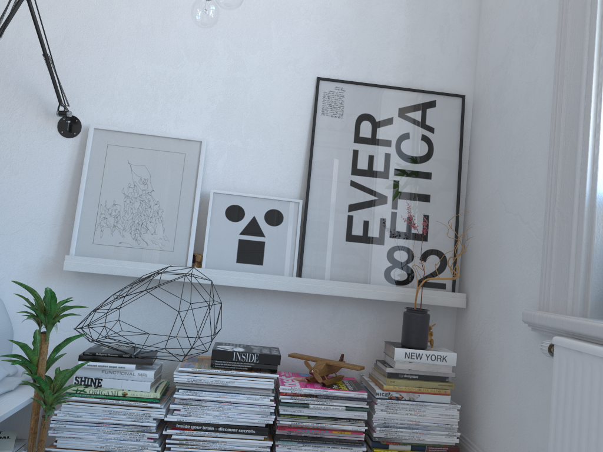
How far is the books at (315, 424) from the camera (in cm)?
190.8
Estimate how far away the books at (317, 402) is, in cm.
190.9
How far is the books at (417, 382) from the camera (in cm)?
195.8
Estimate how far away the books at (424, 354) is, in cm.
194.6
